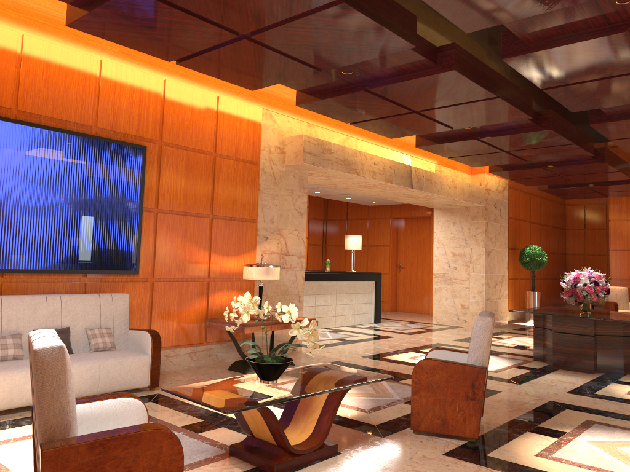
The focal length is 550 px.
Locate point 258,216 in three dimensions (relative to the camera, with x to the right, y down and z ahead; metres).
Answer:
(-0.78, 0.03, 7.60)

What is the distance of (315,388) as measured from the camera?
11.9 feet

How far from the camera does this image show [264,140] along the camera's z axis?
7733mm

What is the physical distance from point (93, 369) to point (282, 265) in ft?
11.2

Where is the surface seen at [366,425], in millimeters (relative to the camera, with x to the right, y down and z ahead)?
(425, 1750, 4509)

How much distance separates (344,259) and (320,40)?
39.9 ft

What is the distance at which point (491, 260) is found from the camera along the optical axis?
12554 mm

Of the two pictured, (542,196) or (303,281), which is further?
(542,196)

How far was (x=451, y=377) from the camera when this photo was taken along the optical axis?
13.9 feet

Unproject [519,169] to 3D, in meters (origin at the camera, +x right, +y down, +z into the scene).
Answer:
(4.03, -0.89, 10.75)

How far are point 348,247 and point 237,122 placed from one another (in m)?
5.58

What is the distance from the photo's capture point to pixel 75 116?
18.5ft

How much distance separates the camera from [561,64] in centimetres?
516

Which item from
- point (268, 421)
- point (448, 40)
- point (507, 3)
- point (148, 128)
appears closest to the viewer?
point (268, 421)

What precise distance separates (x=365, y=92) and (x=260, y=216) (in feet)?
7.88

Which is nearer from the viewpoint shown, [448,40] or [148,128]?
[148,128]

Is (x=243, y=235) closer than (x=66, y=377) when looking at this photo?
No

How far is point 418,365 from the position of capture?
432cm

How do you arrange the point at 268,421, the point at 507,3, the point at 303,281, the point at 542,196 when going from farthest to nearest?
the point at 542,196, the point at 303,281, the point at 507,3, the point at 268,421

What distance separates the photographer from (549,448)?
4.08m

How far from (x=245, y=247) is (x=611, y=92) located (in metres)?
4.74

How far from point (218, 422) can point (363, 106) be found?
406 centimetres

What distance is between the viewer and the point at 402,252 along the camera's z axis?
15.7m
